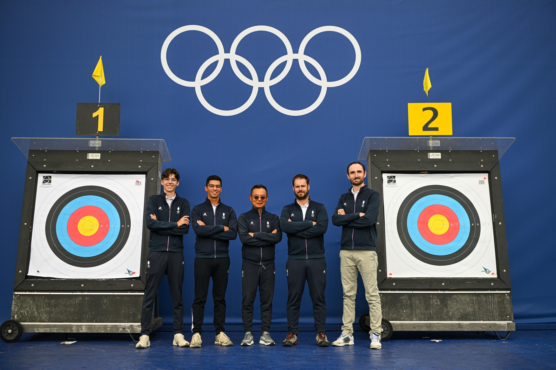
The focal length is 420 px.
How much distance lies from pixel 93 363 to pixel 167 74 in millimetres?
3358

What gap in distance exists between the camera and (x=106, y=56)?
5156 mm

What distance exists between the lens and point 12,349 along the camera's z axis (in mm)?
3502

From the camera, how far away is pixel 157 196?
3.95 m

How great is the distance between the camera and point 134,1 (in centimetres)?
526

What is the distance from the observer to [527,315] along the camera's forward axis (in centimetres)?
477

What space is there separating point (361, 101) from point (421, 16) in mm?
1352

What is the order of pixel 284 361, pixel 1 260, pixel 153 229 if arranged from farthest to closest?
1. pixel 1 260
2. pixel 153 229
3. pixel 284 361

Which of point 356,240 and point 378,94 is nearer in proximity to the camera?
point 356,240

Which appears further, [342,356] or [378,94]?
[378,94]

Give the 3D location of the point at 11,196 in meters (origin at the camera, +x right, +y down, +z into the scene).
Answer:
(-3.05, 0.13, 4.86)

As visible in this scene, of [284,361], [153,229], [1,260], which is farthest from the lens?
[1,260]

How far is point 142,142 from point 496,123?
4058 millimetres

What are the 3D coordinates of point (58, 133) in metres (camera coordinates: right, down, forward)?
(-2.59, -0.61, 5.01)

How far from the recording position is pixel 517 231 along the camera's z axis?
4875 mm

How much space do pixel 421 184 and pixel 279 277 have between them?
1846 millimetres

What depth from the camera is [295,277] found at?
3771mm

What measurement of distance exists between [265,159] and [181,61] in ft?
5.22

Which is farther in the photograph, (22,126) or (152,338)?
(22,126)

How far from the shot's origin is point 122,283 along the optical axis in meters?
4.01

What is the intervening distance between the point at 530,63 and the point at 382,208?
9.38 ft

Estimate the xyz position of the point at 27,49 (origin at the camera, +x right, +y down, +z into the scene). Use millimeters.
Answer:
(-3044, -1647, 5168)

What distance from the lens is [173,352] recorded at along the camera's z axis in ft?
11.3
